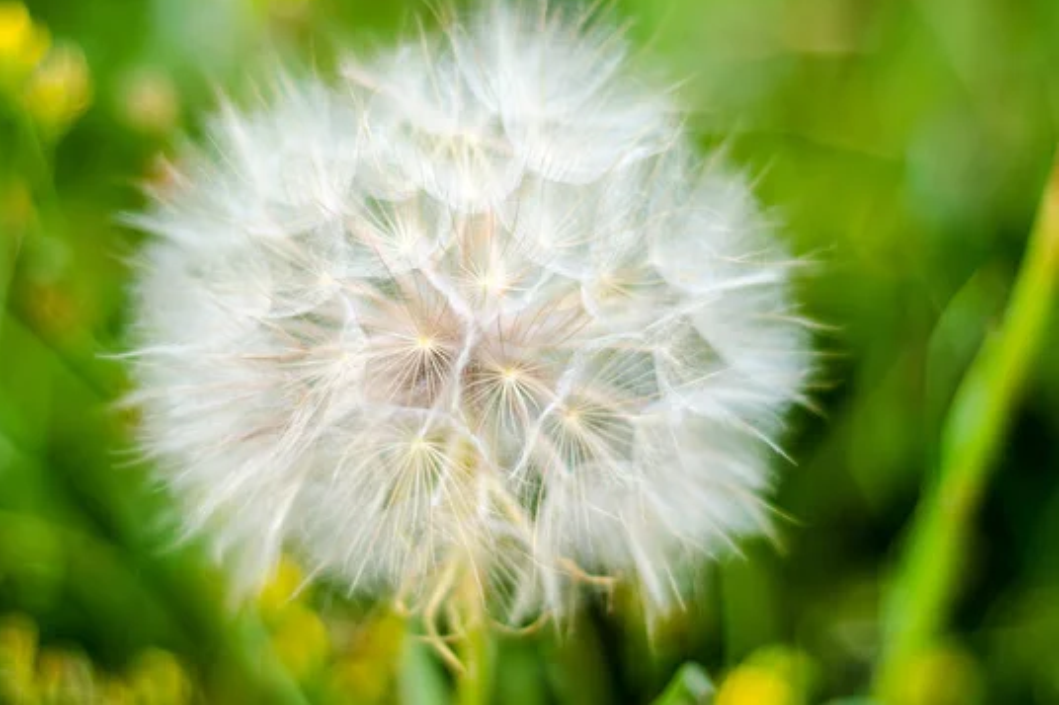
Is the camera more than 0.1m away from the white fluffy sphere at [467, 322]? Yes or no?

yes

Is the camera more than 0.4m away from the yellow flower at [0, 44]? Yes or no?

no

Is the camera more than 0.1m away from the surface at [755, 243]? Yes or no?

yes

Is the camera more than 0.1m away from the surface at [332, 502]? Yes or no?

yes

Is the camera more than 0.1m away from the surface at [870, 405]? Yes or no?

yes

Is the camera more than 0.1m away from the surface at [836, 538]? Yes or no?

yes

